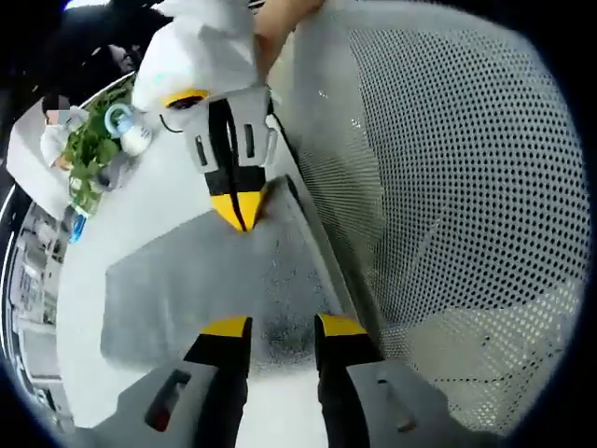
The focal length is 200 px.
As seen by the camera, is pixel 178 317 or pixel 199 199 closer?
pixel 178 317

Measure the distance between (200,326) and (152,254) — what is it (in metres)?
0.131

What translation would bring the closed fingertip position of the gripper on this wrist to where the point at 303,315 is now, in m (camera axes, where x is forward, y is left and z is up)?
(0.013, -0.012, -0.015)

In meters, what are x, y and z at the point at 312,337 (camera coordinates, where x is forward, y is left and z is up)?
(0.128, -0.016, -0.080)

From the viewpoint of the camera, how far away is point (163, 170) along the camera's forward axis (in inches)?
13.42

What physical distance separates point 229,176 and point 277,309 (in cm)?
11.5

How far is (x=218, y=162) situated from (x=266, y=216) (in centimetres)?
6.6

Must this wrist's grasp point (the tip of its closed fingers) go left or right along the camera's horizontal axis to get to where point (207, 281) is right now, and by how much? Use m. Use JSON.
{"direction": "left", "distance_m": 0.077}

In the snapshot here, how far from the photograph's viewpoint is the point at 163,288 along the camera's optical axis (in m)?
0.184

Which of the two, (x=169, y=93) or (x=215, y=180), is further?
(x=215, y=180)

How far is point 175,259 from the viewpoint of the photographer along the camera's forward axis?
0.195m

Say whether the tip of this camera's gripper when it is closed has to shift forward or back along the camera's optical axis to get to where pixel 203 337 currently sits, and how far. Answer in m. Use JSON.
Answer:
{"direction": "back", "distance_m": 0.048}

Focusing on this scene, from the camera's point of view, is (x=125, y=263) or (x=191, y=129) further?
(x=125, y=263)

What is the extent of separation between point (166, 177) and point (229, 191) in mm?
252

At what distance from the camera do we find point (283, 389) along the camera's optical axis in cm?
11.6

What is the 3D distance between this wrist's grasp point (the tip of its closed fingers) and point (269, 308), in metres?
0.029

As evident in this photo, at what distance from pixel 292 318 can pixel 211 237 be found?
11.6 centimetres

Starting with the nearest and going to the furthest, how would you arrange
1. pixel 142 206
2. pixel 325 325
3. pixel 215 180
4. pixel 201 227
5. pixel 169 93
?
1. pixel 169 93
2. pixel 325 325
3. pixel 215 180
4. pixel 201 227
5. pixel 142 206

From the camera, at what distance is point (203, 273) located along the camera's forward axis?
0.176 m

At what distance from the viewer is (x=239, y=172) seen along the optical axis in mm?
153

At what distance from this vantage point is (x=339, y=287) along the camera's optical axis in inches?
5.90

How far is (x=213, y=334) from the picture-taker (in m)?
0.080

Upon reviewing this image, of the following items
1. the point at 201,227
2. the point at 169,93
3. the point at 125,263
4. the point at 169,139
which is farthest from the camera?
the point at 169,139

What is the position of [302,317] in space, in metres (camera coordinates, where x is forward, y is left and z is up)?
(0.136, -0.008, -0.067)

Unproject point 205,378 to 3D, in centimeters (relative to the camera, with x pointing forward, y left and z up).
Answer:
(4.8, 2.9, -5.1)

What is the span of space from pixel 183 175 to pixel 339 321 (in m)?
0.326

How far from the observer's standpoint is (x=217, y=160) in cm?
15.0
